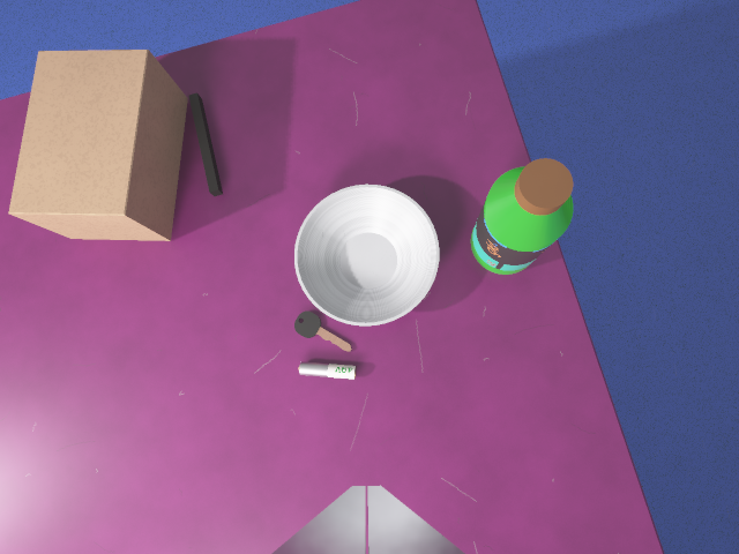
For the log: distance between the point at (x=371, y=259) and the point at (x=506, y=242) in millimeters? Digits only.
123

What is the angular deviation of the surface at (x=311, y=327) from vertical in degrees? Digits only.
89

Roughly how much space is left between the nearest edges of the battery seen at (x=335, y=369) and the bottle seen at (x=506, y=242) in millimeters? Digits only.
130

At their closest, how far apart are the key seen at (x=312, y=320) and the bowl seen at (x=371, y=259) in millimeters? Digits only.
22

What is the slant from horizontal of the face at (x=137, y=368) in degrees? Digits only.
0

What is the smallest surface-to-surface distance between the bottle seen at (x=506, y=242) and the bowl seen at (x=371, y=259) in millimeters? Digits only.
28

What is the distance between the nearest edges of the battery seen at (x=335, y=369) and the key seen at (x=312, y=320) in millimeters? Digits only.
11

